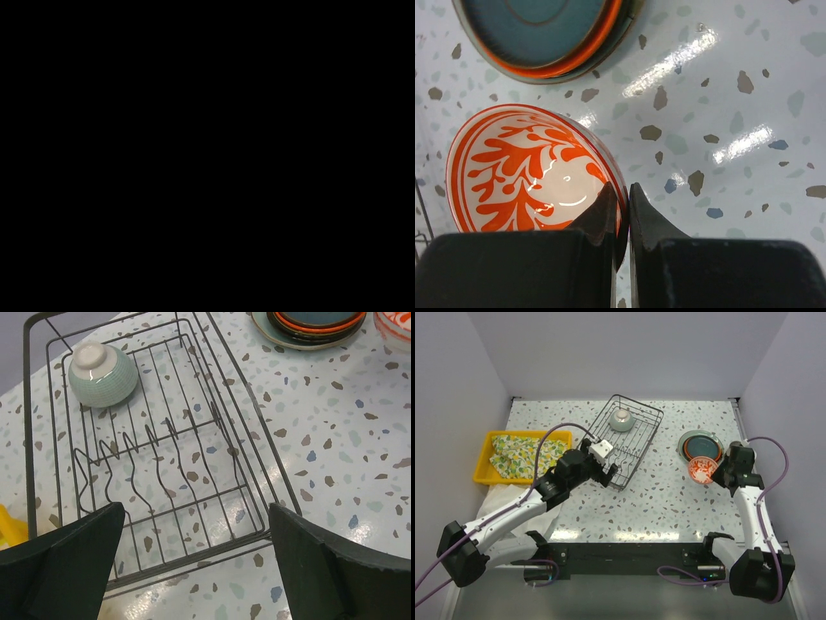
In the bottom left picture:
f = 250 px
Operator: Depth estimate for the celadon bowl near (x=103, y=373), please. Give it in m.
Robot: 0.369
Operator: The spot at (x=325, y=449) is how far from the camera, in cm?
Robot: 36.0
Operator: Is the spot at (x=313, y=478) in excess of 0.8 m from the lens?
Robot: No.
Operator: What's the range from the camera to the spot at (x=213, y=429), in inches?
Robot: 15.4
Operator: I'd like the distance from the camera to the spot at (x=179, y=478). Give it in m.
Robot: 0.366
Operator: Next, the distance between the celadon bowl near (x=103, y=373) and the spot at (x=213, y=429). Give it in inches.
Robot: 7.2
